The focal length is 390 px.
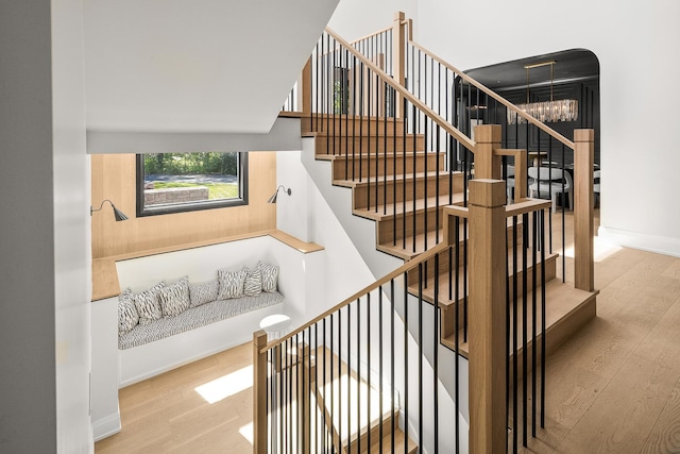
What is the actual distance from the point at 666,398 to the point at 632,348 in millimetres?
402

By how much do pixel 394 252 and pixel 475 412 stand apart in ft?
3.68

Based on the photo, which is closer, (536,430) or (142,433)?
(536,430)

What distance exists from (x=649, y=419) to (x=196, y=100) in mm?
2842

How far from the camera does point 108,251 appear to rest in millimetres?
4664

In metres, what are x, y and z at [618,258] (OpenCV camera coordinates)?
(2.60, 0.30, 3.66)

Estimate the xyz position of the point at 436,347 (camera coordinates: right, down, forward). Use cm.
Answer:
(40, 50, 163)

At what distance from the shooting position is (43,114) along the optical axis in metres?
0.46

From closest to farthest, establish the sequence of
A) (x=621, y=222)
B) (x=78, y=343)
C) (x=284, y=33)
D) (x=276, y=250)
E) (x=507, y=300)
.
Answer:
(x=78, y=343) → (x=507, y=300) → (x=284, y=33) → (x=621, y=222) → (x=276, y=250)

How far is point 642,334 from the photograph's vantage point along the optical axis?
2217 mm

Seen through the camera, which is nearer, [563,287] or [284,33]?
[284,33]

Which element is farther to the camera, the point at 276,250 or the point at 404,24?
the point at 276,250

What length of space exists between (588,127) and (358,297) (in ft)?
25.7

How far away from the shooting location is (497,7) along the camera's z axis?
5043 mm

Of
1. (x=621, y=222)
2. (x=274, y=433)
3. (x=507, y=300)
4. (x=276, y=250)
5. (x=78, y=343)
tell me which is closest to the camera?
(x=78, y=343)

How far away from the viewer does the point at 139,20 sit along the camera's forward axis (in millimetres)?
1732

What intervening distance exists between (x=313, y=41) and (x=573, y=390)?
221 cm

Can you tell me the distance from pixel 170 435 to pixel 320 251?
2501mm

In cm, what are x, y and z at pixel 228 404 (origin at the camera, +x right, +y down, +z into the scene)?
(-109, 174, 386)

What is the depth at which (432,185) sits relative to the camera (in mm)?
3258

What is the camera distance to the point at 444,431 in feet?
9.13

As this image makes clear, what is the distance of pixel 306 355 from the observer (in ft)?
11.1

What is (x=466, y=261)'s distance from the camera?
1.54 metres
